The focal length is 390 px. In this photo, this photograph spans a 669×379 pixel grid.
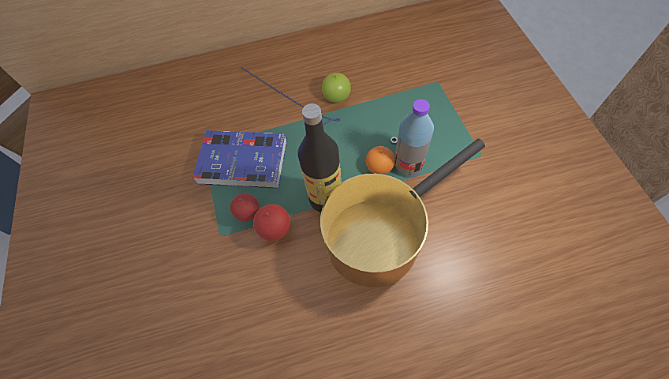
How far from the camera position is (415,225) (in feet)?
2.650

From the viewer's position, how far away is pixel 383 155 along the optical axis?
0.851m

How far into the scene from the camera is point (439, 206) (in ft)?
2.792

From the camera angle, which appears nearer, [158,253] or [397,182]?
[397,182]

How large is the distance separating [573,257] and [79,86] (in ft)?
4.301

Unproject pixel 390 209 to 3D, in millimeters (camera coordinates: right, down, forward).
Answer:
(124, 44, 849)

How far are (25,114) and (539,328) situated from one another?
2.055 m

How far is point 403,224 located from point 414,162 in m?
0.136

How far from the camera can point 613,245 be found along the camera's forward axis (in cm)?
78.8

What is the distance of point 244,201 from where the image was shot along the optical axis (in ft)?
2.686

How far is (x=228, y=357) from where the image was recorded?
0.728 metres

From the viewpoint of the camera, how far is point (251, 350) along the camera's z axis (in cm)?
73.2

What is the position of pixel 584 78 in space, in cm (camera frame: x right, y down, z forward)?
(142.0, -62.8, 219.2)

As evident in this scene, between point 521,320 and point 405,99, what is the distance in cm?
57.5

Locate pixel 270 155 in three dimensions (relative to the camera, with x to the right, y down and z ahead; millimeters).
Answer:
(-150, -78, 903)

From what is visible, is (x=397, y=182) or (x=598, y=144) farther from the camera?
(x=598, y=144)

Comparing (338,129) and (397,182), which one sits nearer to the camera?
(397,182)

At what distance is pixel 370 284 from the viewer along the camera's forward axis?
75.6 cm

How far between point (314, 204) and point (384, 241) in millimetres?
169

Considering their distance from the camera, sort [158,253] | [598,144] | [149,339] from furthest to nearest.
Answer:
[598,144] → [158,253] → [149,339]

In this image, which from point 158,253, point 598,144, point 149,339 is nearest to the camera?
point 149,339

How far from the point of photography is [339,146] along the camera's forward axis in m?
0.941

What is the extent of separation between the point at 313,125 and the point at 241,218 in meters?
0.307
